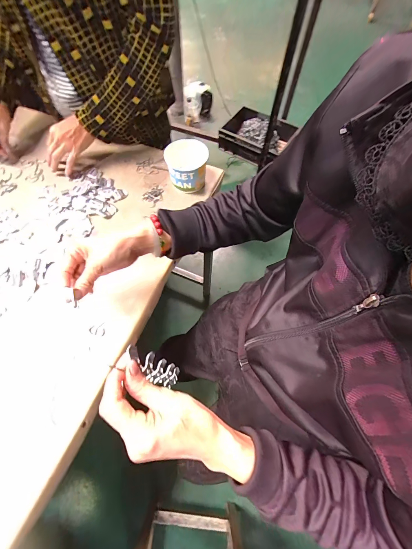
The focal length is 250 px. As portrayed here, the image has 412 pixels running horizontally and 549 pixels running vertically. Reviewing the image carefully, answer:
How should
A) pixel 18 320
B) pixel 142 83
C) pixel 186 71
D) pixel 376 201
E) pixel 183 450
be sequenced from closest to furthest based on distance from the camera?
pixel 376 201
pixel 183 450
pixel 18 320
pixel 142 83
pixel 186 71

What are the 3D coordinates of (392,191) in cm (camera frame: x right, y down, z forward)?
(11.3, -5.0, 15.1)

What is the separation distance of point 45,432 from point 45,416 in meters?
0.022

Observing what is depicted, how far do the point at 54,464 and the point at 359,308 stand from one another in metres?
0.443

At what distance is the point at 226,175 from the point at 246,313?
1405 millimetres

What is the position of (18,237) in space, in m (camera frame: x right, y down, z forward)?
(-0.388, -0.075, 0.517)

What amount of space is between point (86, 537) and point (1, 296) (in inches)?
39.11

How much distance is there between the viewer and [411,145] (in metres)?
0.142

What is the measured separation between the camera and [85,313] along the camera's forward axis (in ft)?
1.454

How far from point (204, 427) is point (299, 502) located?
11.7 cm

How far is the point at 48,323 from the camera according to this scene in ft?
1.442

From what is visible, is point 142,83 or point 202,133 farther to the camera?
point 202,133

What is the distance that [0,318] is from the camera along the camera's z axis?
0.446 meters

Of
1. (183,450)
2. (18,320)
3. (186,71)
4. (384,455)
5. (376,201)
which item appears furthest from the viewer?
(186,71)

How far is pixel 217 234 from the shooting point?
1.328 ft

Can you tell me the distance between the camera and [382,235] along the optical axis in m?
0.170

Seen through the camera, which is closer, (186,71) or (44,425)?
(44,425)

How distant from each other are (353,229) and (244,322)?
26.6 cm

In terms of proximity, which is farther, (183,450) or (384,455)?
(183,450)

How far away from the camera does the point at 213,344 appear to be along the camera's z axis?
1.739ft

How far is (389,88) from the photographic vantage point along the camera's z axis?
179 millimetres

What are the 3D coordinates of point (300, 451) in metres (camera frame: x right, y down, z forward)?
(0.101, 0.190, 0.268)

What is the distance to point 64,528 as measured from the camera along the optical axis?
2.900ft
